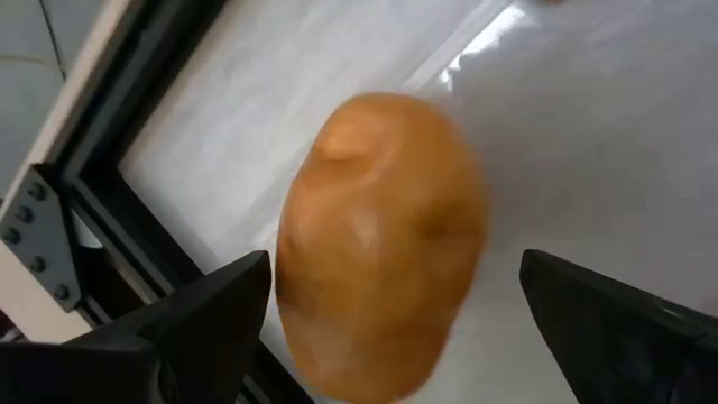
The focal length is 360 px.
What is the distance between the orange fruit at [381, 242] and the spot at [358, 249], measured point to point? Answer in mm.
Somewhere around 6 mm.
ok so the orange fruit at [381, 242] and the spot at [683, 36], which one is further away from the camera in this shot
The spot at [683, 36] is further.
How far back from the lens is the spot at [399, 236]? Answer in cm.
About 8.2 cm from the camera.
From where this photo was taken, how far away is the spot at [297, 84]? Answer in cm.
I'd say 14.5 cm.
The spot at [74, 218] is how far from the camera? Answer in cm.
About 19.1 cm.
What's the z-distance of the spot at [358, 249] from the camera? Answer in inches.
Close to 3.3 in.
